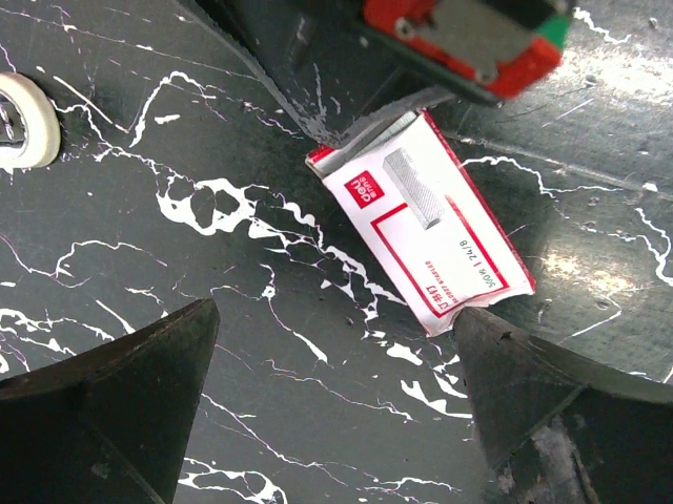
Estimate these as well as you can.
[request] Estimate the true distance between the surface at (x=402, y=337) and the white-and-red staple box at pixel (x=421, y=226). Roughly is fine. Write numbers in words.
[reply] two inches
[request] Distance of the surface at (x=550, y=445) from the lens? Roughly is fine. Write numbers in words.
[reply] three inches
[request] At what distance from the camera does the surface at (x=593, y=61) appear? Roughly is fine. Write numbers in words.
[reply] four inches
[request] closest to cam between the surface at (x=12, y=172) and the surface at (x=492, y=332)?
[reply] the surface at (x=492, y=332)
[request] Distance of the white-and-red staple box at pixel (x=421, y=226) from the lens? Roughly is fine. Write numbers in words.
[reply] five inches
